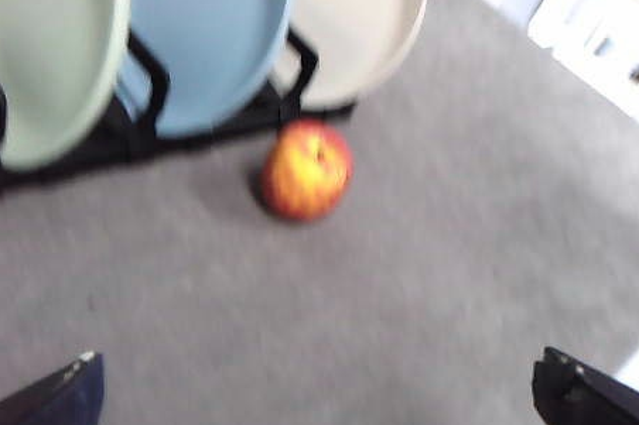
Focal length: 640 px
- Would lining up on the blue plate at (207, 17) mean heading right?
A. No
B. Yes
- A
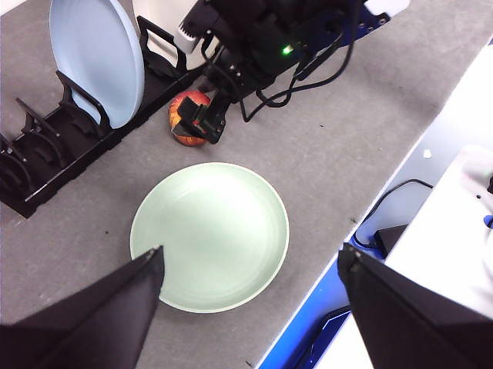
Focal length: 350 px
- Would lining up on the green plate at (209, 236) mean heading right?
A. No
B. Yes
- A
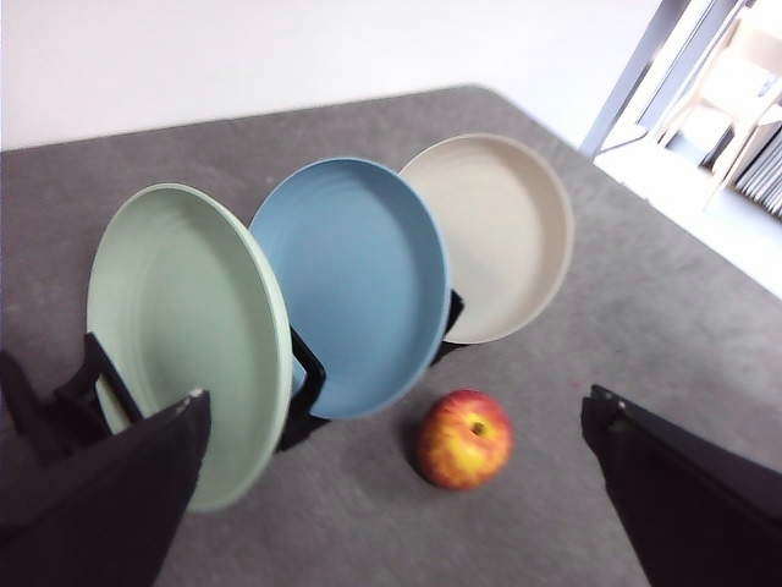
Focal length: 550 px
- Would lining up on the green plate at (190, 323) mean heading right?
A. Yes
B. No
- B
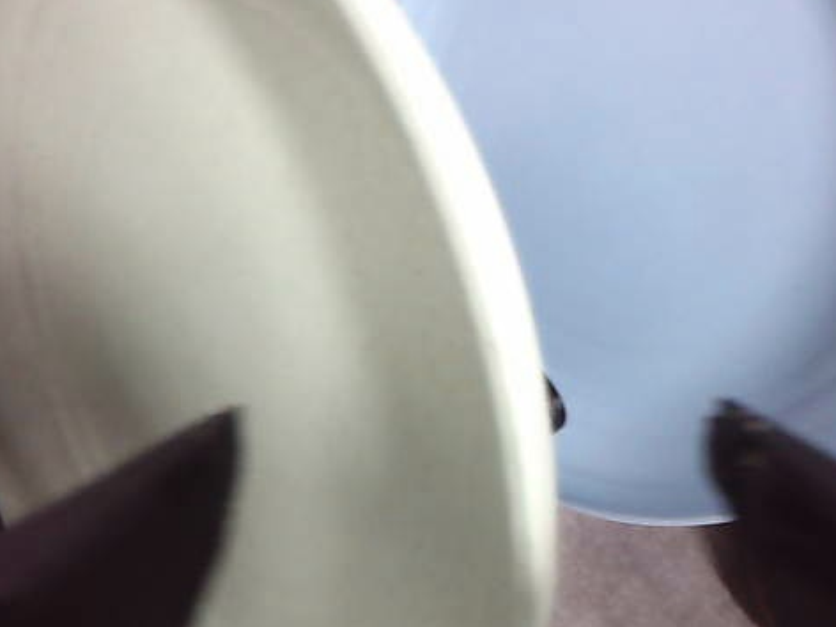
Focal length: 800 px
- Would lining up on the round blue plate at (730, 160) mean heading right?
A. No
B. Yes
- B
